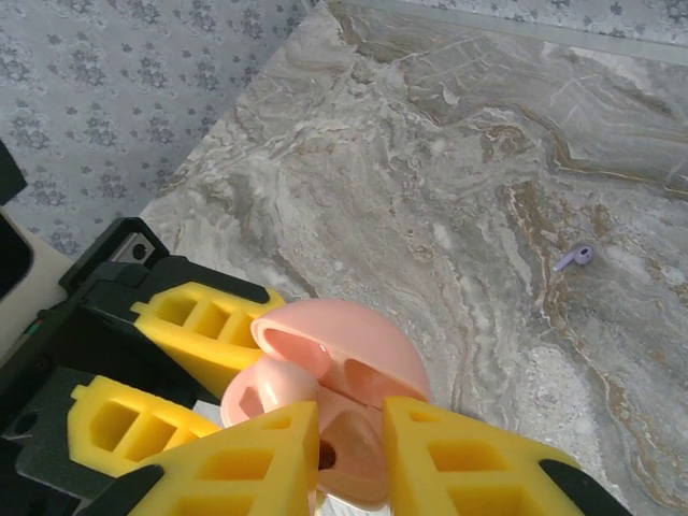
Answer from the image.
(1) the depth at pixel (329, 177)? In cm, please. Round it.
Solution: Approximately 51 centimetres
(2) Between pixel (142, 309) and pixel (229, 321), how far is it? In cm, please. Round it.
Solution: Approximately 3 centimetres
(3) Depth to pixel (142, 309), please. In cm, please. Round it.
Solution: Approximately 12 centimetres
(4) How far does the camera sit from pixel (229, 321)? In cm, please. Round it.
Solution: Approximately 12 centimetres
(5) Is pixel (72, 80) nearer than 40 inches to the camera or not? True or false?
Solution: True
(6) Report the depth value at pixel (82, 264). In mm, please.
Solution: Approximately 142 millimetres
